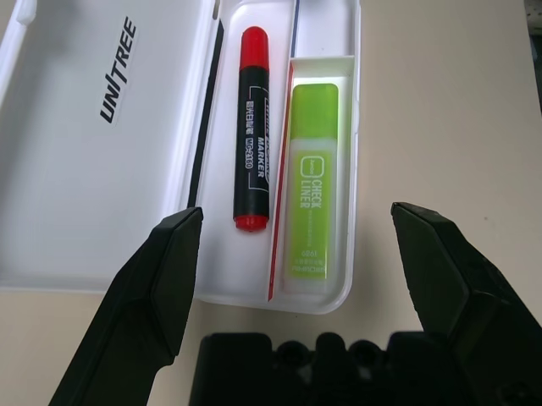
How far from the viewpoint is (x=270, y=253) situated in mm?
164

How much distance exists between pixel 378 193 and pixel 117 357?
14.0 cm

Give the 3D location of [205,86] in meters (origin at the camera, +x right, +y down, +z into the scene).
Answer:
(-0.039, -0.070, 0.195)

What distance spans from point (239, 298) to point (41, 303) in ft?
0.370

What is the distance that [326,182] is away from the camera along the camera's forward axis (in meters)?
0.167

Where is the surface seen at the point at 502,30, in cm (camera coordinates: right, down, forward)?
(13.1, -10.0, 18.9)

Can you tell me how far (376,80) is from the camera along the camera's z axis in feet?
0.631

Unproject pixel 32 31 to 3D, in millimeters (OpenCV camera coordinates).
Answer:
(-84, -61, 116)

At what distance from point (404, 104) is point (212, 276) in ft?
0.457

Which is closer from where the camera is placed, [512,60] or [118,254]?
[118,254]

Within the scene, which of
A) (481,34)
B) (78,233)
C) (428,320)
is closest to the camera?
(428,320)

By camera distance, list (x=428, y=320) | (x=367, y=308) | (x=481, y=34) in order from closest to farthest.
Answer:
(x=428, y=320) → (x=367, y=308) → (x=481, y=34)

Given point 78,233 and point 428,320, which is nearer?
point 428,320

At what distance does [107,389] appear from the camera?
6.7cm

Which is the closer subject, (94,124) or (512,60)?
(94,124)

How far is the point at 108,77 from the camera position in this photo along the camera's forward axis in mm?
145

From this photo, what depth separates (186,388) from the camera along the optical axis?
0.158 meters

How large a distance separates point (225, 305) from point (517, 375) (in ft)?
0.407

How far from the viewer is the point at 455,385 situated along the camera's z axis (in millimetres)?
54

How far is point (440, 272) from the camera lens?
0.087 m

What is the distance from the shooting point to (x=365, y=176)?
0.177 m

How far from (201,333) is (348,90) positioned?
152 millimetres

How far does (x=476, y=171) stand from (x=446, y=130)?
0.026 meters
